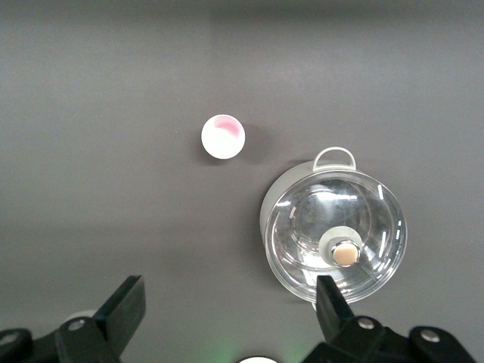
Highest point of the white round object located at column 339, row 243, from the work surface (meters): 0.189
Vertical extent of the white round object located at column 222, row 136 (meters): 0.068
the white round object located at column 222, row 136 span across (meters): 0.077
